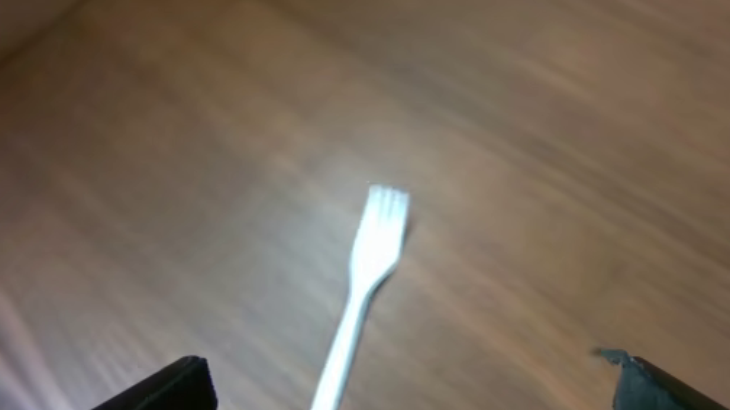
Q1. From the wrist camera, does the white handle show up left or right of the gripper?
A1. Left

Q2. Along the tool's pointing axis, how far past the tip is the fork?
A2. 197 mm

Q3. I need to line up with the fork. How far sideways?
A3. 25 mm to the left

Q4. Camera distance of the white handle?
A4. 279 mm

